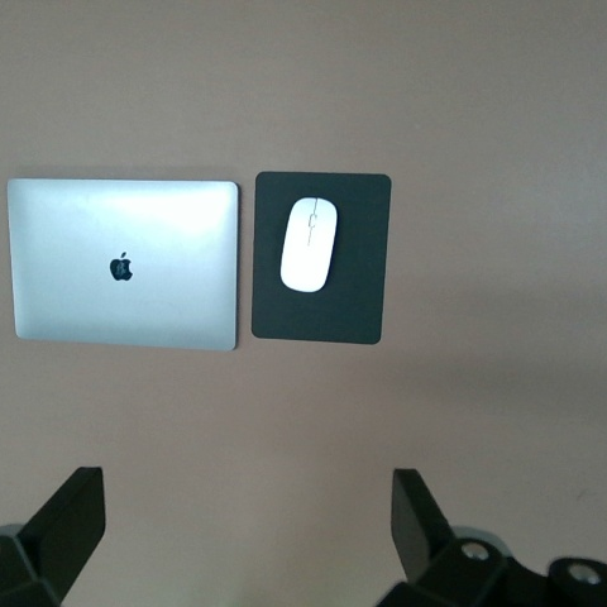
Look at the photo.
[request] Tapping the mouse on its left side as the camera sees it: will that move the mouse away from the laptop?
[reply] Yes.
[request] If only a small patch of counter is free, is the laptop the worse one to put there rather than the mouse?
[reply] Yes.
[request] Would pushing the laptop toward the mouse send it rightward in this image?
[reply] Yes.
